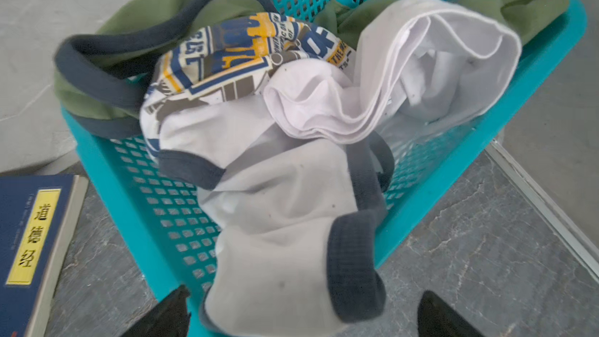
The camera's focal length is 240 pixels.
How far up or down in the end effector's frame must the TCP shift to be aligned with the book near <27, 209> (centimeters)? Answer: 7.7 cm down.
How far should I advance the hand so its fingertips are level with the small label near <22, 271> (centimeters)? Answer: 11.4 cm.
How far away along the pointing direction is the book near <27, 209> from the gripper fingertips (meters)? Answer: 0.160 m.
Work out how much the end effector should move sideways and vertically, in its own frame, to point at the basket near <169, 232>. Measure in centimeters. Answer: 9.1 cm to the left, then 2.8 cm down.
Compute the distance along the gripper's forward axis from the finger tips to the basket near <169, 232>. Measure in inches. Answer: 2.7 in.
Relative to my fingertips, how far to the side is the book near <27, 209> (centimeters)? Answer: 30.5 cm to the left.
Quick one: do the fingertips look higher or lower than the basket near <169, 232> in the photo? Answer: Lower.
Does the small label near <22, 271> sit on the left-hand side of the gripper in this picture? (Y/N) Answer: Y.
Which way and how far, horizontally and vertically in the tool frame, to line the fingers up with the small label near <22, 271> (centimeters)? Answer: 28.5 cm to the left, then 11.6 cm down.
